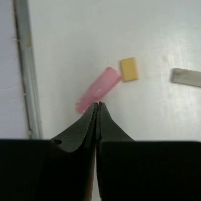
Teleop here, how wide is the pink capsule located at column 97, row 90 so I can set the jaws?
26 mm
What is the longest dimension of the pink capsule located at column 97, row 90?
A. 22 mm B. 44 mm C. 87 mm D. 172 mm
C. 87 mm
